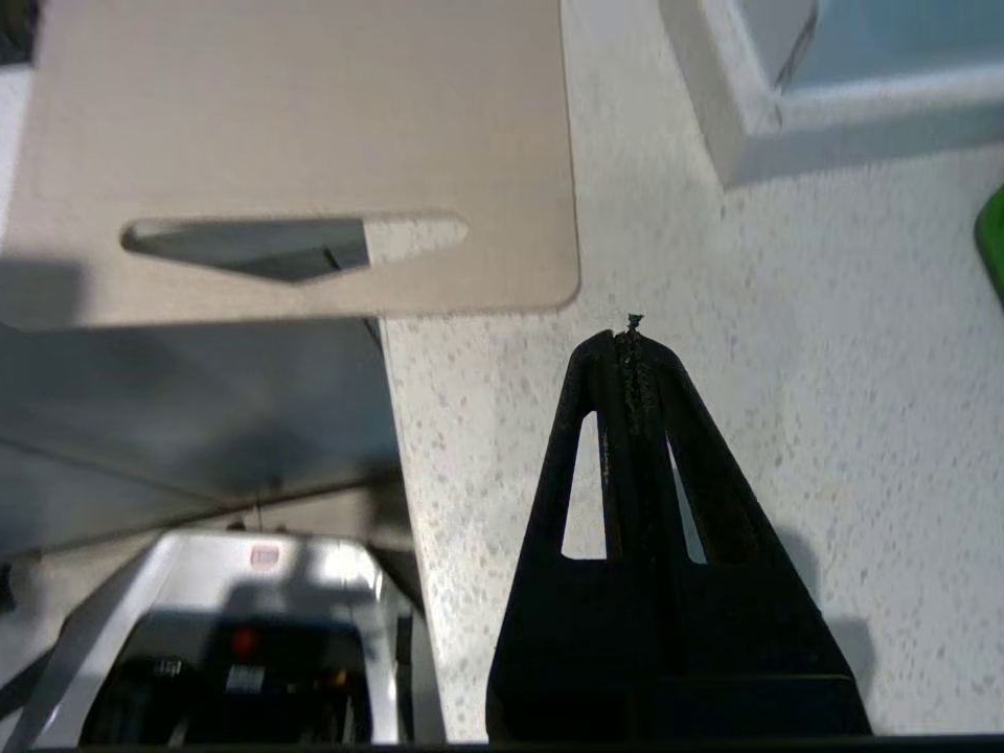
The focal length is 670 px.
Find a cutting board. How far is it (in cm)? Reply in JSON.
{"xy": [228, 111], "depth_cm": 31.1}
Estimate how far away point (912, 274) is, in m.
0.31
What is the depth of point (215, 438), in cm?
65.5
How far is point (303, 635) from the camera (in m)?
0.78
